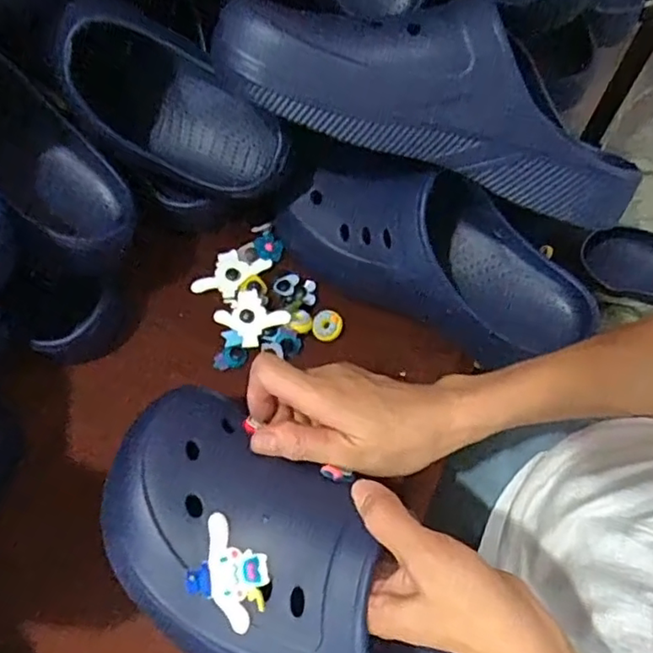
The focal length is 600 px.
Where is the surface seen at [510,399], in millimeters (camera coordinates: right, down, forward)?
(109, 43, 356)

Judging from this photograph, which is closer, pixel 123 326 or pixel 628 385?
pixel 628 385

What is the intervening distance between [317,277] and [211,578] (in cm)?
24.7

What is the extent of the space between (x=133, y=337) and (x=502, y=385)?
0.923ft

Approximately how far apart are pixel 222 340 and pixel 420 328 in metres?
0.15

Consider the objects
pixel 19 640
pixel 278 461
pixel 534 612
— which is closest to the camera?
pixel 534 612

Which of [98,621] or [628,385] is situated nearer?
[628,385]

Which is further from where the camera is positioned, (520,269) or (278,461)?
(520,269)

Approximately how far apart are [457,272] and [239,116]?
20.3 centimetres

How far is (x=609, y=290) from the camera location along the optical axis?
964 mm

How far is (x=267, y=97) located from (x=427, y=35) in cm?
10.2

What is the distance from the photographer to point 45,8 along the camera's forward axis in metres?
0.39

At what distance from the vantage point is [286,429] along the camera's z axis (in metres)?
0.34

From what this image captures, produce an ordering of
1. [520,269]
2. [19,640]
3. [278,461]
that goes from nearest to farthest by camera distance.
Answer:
[278,461], [19,640], [520,269]

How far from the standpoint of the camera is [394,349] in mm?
462

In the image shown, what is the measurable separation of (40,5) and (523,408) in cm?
40.1

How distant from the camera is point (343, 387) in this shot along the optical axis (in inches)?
13.87

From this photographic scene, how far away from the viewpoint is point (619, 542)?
41.7 cm

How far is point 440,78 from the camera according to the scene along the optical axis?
1.177 feet

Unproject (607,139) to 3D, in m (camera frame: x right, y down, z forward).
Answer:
(0.641, -0.426, 1.365)

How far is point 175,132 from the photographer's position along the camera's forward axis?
17.88 inches

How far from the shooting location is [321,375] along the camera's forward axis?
35.9 cm

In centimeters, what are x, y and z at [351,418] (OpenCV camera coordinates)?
(1.4, 5.3, 34.2)
